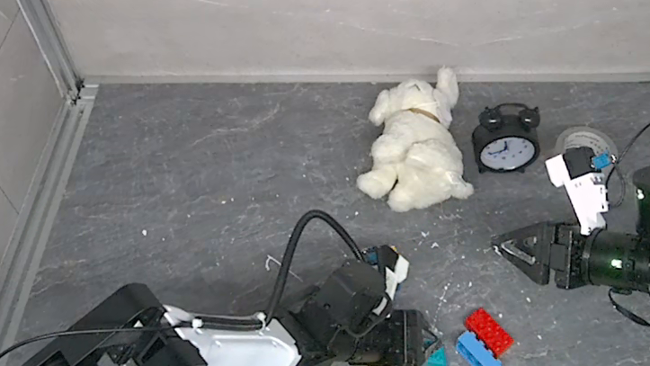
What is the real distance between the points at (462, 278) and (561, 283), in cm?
31.7
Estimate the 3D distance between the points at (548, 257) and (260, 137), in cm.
60.8
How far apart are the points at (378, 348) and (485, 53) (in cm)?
64.3
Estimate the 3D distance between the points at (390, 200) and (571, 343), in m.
0.333
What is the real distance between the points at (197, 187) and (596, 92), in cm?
74.7
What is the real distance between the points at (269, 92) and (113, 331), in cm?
76.3
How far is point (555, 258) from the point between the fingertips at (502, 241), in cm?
8.8
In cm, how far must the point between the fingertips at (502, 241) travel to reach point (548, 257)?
9.2
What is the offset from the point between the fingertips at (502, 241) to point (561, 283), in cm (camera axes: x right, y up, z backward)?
3.8, -2.7, 9.9
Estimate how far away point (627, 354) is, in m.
0.905
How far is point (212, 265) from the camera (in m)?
0.990
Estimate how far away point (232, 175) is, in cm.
109.6
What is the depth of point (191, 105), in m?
1.200
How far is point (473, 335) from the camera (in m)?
0.893
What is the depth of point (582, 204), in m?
0.697
